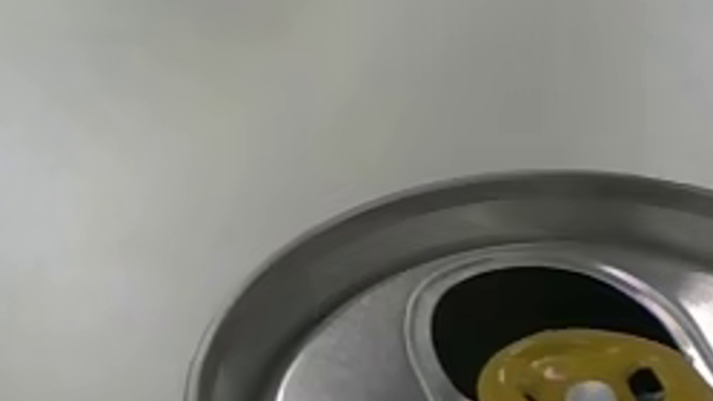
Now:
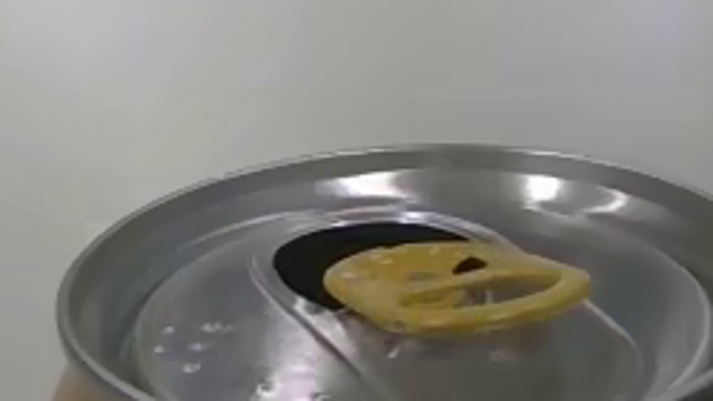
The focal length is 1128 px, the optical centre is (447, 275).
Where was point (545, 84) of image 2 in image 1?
hidden
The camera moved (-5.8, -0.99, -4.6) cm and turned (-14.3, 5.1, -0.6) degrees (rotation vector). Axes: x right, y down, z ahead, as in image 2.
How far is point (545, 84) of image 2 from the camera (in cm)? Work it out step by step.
Match in image 1: hidden, so can't triangulate
Depth by eye ≈ 32.7 cm
